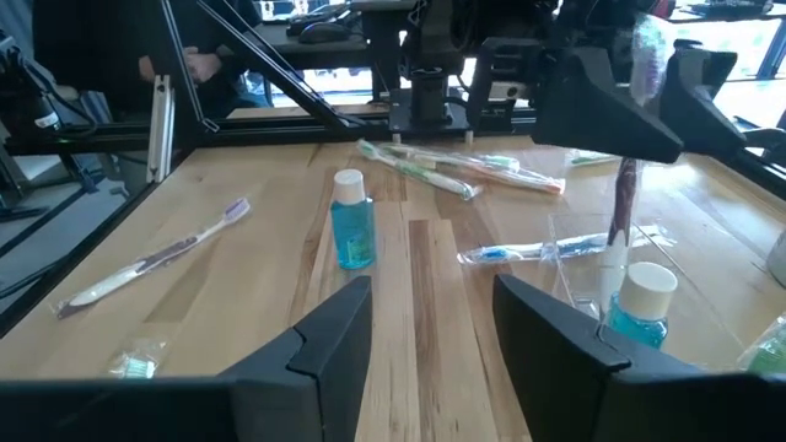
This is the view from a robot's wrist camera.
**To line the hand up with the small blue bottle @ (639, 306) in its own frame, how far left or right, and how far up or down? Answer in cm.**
Right: 10.5cm, down: 5.1cm

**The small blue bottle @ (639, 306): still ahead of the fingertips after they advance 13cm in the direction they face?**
No

